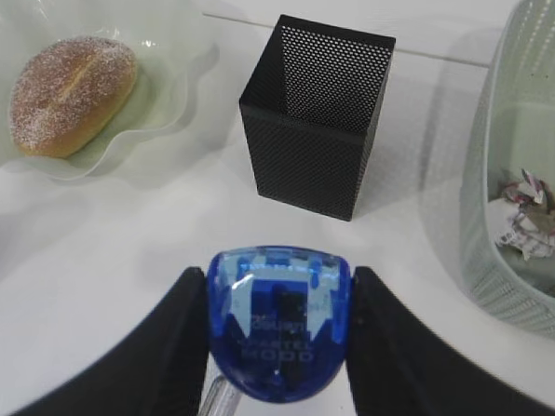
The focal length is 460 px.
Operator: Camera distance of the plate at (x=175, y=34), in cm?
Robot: About 38.1 cm from the camera.
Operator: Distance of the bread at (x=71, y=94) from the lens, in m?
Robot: It's 0.321 m away.
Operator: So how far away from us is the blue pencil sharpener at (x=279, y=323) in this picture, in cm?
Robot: Around 10.9 cm.
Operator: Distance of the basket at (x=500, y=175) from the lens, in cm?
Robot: About 33.0 cm.
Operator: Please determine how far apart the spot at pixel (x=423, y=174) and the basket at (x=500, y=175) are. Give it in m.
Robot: They're about 0.053 m apart.
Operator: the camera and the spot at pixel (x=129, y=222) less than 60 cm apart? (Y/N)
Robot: Y
